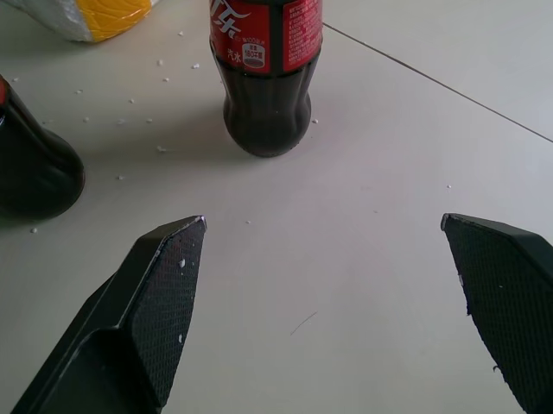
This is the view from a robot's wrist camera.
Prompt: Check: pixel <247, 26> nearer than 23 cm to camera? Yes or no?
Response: yes

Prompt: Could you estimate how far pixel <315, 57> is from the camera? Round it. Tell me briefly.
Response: Roughly 17 cm from the viewpoint.

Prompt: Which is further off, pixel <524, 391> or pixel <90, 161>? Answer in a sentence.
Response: That would be pixel <90, 161>.

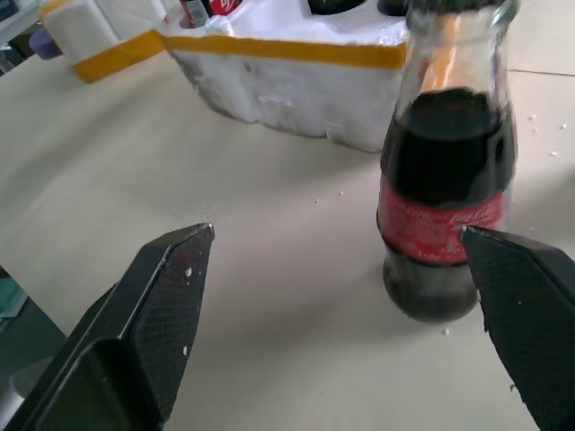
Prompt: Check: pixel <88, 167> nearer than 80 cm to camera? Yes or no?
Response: yes

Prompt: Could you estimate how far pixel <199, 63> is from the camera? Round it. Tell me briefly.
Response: Roughly 31 cm from the viewpoint.

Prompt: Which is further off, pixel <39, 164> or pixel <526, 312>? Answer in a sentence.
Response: That would be pixel <39, 164>.

